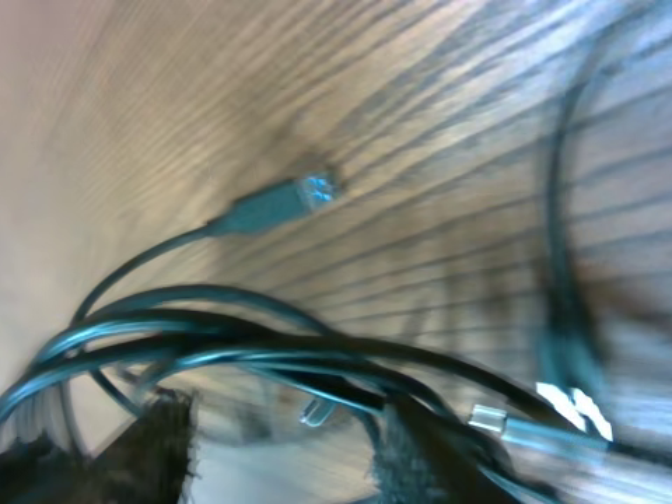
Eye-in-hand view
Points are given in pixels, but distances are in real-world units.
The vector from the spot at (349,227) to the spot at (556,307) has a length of 72 mm.
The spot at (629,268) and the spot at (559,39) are 57 mm apart.
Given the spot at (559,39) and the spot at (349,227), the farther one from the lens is the spot at (349,227).
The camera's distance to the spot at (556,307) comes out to 132 mm.
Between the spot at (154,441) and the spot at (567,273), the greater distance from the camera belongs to the spot at (567,273).
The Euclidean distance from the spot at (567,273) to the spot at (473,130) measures 46 mm.
